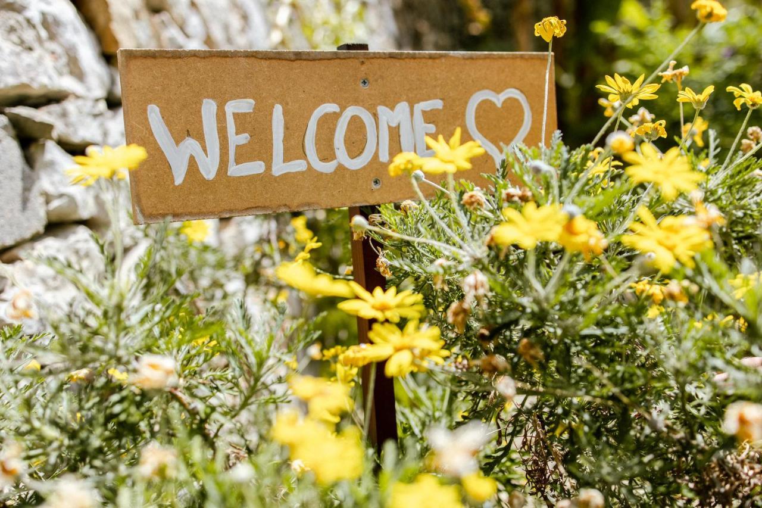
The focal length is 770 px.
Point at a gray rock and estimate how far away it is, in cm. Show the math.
Position in the image: (70, 124)
Opposite edges: (6, 114), (124, 127)
Span in the image = √((124 − 6)² + (127 − 114)²) = 119 px
True span ≈ 11.9 cm
Distance = focal length × true span / span in the image = 770 × 11.9 / 119 = 77.0 cm
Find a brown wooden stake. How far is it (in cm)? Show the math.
Position in the image: (370, 282)
Opposite edges: (349, 44), (380, 450)
Span in the image = √((380 − 349)² + (450 − 44)²) = 407 px
True span ≈ 31.6 cm
Distance = focal length × true span / span in the image = 770 × 31.6 / 407 = 59.8 cm
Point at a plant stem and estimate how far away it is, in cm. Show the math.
Position in the image: (652, 77)
Opposite edges: (592, 143), (702, 22)
Span in the image = √((702 − 592)² + (143 − 22)²) = 164 px
True span ≈ 10.5 cm
Distance = focal length × true span / span in the image = 770 × 10.5 / 164 = 49.3 cm
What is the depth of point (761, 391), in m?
0.405
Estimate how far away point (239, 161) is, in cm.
56.8
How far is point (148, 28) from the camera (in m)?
0.900
